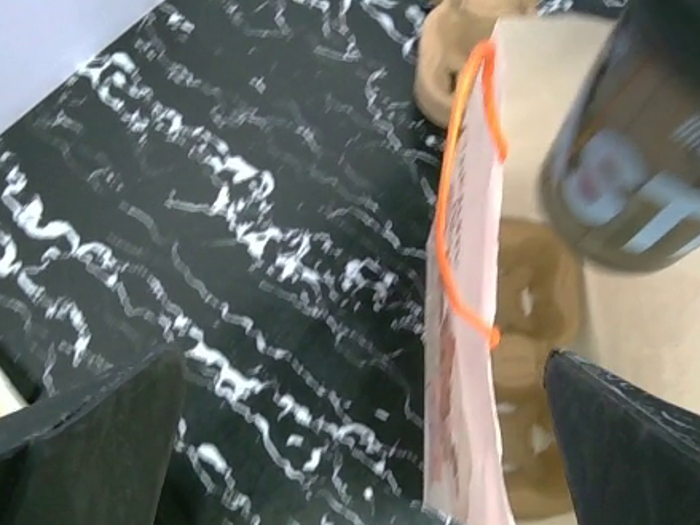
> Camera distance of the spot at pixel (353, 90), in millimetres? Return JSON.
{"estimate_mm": 564}
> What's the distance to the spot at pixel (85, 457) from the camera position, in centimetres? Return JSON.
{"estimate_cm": 9.8}
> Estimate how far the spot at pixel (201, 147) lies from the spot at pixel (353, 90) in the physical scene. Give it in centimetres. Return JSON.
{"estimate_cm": 14.3}
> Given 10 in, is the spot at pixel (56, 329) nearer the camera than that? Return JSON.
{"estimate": false}
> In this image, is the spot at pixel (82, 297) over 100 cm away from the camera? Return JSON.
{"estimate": false}
